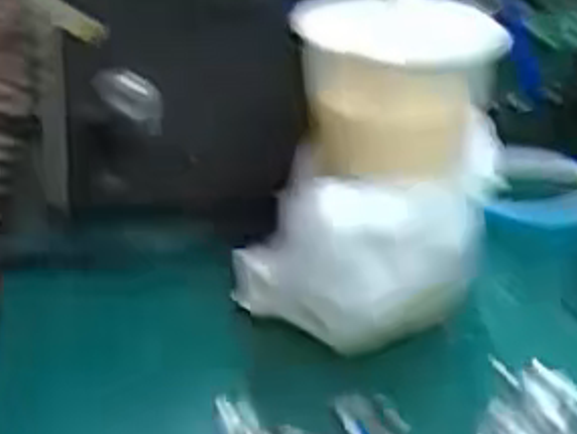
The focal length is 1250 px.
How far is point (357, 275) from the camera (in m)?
0.51
